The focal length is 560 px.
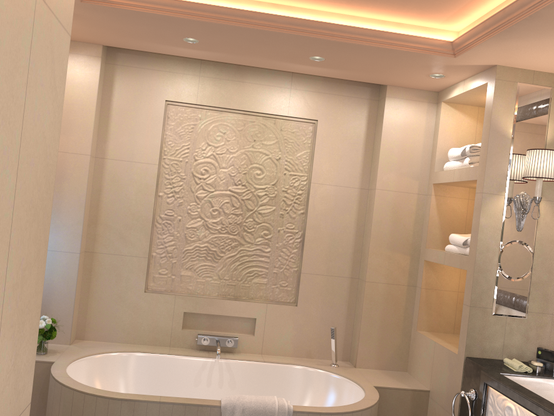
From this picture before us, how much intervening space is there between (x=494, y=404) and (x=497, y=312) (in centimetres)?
58

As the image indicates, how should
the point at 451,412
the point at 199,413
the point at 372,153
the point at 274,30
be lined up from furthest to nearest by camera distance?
1. the point at 372,153
2. the point at 451,412
3. the point at 274,30
4. the point at 199,413

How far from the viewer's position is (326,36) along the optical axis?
3.01 metres

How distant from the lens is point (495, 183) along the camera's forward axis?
3.16m

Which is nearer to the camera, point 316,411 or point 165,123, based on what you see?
point 316,411

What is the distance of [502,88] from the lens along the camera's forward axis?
3.16 meters

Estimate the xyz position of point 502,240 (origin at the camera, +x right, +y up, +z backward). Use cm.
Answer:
(127, -18, -316)

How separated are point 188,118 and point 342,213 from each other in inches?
49.9

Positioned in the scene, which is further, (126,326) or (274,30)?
(126,326)

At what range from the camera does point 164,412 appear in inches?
109

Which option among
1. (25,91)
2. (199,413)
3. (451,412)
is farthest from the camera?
(451,412)

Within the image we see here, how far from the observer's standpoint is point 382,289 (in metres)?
3.86

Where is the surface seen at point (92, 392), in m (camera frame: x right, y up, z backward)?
(-0.93, -0.93, -2.76)

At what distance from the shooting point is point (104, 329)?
147 inches

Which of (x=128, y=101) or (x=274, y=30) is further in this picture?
(x=128, y=101)

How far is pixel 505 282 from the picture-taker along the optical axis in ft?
10.4

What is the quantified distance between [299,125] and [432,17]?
1.27 m

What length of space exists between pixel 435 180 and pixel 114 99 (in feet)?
7.34

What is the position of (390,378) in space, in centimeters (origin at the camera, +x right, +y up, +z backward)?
(75, -112, -368)

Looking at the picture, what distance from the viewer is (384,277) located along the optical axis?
152 inches

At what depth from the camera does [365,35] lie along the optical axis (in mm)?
3011

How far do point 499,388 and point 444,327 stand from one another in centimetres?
116

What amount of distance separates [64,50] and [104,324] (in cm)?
312
